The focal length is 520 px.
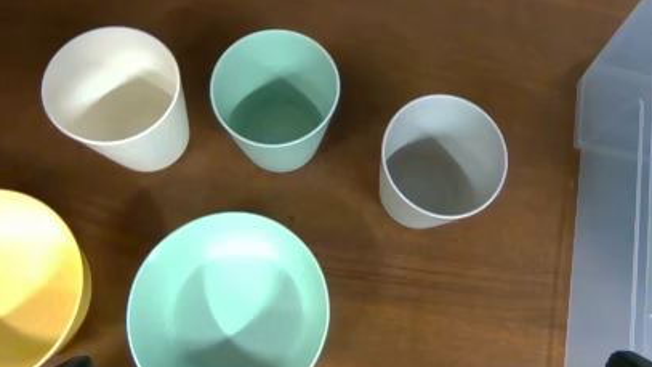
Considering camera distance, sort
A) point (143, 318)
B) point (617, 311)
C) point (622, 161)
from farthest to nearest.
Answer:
1. point (143, 318)
2. point (622, 161)
3. point (617, 311)

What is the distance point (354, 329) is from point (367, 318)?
0.039 ft

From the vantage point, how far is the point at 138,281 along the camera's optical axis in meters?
0.317

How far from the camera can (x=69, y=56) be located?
0.324m

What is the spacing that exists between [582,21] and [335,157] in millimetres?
249

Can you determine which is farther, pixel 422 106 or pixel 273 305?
pixel 273 305

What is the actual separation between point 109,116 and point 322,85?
0.496 ft

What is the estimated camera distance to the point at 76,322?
0.326m

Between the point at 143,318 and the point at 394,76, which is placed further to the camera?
the point at 394,76

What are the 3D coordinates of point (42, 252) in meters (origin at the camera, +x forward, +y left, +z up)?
(0.362, 0.192, -0.047)

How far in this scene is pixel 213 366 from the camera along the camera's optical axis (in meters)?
0.345

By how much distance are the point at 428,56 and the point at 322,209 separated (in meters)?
0.154

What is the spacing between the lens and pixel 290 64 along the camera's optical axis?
35.5cm

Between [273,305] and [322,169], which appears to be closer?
[273,305]

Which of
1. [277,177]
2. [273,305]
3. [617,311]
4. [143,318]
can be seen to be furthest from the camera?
[277,177]

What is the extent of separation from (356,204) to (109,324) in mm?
188

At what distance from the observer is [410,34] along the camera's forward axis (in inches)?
16.87

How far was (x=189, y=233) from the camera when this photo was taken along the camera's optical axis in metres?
0.335

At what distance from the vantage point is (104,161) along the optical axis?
0.390 meters

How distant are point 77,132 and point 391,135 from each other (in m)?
0.197

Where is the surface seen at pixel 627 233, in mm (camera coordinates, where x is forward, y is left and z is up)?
(281, -169, -28)

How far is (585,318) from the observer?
1.073ft

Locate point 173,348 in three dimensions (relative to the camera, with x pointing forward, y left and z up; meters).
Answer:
(0.342, 0.099, -0.108)
